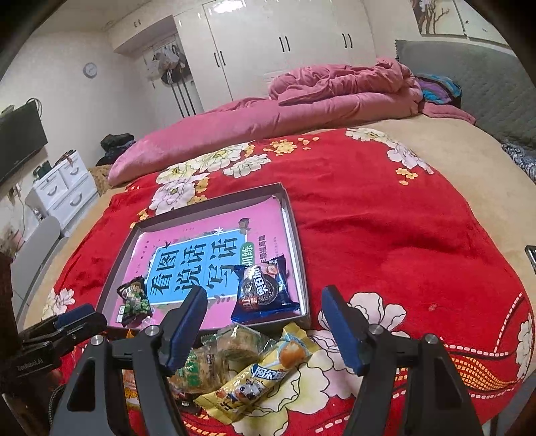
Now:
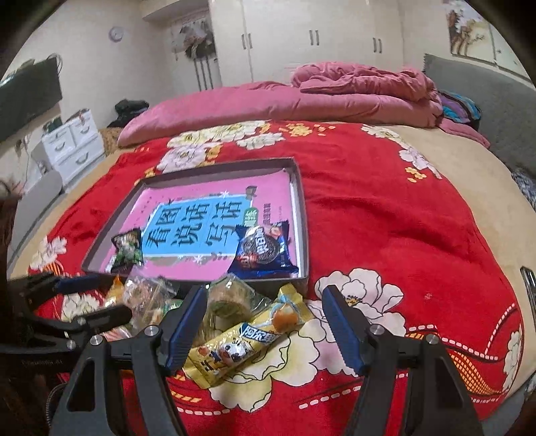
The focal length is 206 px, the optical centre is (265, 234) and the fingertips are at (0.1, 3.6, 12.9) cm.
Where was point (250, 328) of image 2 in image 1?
[260, 369]
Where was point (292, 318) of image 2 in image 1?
[298, 354]
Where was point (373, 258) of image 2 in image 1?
[373, 278]
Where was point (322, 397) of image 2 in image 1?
[336, 420]
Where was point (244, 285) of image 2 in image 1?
[248, 330]
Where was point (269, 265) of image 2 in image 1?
[270, 305]
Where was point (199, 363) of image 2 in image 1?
[218, 405]
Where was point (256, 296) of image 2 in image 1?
[262, 338]
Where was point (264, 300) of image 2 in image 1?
[270, 341]
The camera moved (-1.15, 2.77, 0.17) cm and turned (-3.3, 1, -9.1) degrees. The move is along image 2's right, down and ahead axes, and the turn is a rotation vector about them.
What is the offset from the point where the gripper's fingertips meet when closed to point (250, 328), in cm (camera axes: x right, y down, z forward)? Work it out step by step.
In image 1: (260, 369)
Lens distortion: too large to triangulate
Depth by eye ≈ 15.0 cm
Right of the camera ≈ -1.2 cm
Down from the camera ≈ 7.4 cm
From the fingertips = (right, down, depth) − fingertips = (-1.2, 7.4, 15.0) − (0.1, 3.6, 12.9) = (-1.3, 3.8, 2.1) cm
Between the fingers? no
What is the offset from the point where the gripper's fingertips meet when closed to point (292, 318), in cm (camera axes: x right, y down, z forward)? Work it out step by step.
In image 1: (298, 354)
Lens distortion: too large to triangulate
Depth by eye ≈ 15.7 cm
Right of the camera ≈ 2.2 cm
Down from the camera ≈ 6.8 cm
From the fingertips = (right, down, depth) − fingertips = (2.2, 6.8, 15.7) − (0.1, 3.6, 12.9) = (2.1, 3.2, 2.8) cm
Between the fingers? no
